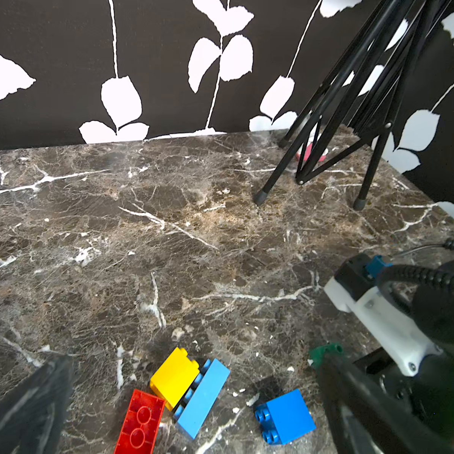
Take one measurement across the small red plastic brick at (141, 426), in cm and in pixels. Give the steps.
True size ≈ 3.2 cm
Edges: (124, 421), (157, 431)
Size in pixels = √((157 − 124)² + (431 − 421)²) = 34 px
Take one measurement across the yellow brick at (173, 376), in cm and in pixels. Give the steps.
True size ≈ 3.2 cm
Edges: (160, 366), (187, 388)
Size in pixels = √((187 − 160)² + (388 − 366)²) = 35 px
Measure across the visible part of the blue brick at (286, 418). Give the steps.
True size ≈ 4.7 cm
Edges: (263, 429), (307, 409)
Size in pixels = √((307 − 263)² + (429 − 409)²) = 48 px
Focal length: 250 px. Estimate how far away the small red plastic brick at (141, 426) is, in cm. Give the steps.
Depth = focal length × true size ÷ size in pixels = 250 × 3.2 ÷ 34 = 23.5 cm
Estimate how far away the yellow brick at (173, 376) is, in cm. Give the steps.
Depth = focal length × true size ÷ size in pixels = 250 × 3.2 ÷ 35 = 22.9 cm
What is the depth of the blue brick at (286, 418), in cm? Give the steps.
Depth = focal length × true size ÷ size in pixels = 250 × 4.7 ÷ 48 = 24.5 cm
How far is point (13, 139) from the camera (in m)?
0.477
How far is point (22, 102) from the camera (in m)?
0.442
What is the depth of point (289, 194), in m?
0.495
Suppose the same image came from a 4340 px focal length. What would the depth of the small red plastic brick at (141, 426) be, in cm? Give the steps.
Depth = focal length × true size ÷ size in pixels = 4340 × 3.2 ÷ 34 = 408.5 cm
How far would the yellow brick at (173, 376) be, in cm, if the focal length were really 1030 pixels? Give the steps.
Depth = focal length × true size ÷ size in pixels = 1030 × 3.2 ÷ 35 = 94.2 cm
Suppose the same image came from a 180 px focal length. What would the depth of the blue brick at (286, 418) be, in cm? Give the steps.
Depth = focal length × true size ÷ size in pixels = 180 × 4.7 ÷ 48 = 17.6 cm
